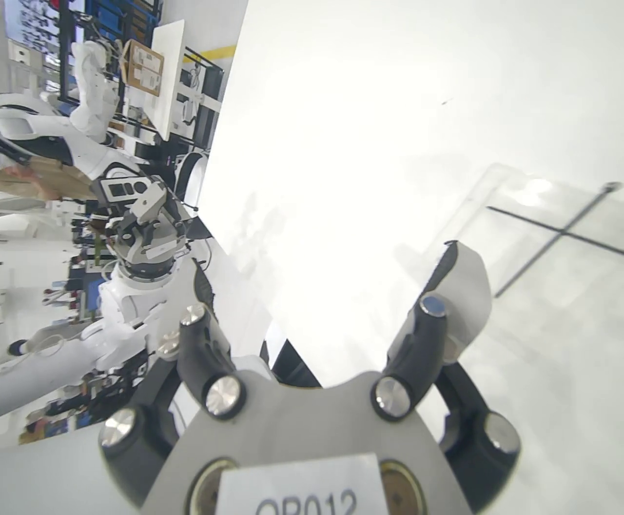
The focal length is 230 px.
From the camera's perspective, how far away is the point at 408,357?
0.216 feet

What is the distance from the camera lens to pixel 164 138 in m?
1.28

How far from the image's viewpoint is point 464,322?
0.08m

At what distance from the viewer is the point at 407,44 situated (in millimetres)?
239

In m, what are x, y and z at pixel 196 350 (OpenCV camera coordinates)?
(-0.038, 0.033, 0.068)

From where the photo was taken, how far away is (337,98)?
11.98 inches

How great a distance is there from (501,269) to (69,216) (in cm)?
542.5

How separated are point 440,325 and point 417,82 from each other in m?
0.26

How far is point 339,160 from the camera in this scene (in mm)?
298

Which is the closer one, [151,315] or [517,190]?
[517,190]

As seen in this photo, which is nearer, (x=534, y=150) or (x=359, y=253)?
(x=534, y=150)

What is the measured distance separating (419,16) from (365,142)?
0.13 m

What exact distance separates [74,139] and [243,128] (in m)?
1.45

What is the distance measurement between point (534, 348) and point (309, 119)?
0.37 meters

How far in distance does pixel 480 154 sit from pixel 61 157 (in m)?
1.88

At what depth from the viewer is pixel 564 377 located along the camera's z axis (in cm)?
15.3

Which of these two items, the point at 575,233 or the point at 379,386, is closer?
the point at 379,386

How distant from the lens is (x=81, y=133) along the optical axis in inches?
49.43

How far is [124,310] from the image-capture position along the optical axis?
1.132 feet

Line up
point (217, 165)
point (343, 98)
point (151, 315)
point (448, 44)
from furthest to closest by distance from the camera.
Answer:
point (217, 165), point (151, 315), point (343, 98), point (448, 44)

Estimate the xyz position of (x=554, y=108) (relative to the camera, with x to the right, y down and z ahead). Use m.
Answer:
(0.177, -0.102, 0.163)

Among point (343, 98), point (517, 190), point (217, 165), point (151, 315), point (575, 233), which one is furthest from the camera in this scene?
point (217, 165)

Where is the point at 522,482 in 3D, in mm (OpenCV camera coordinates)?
(156, 180, 163)
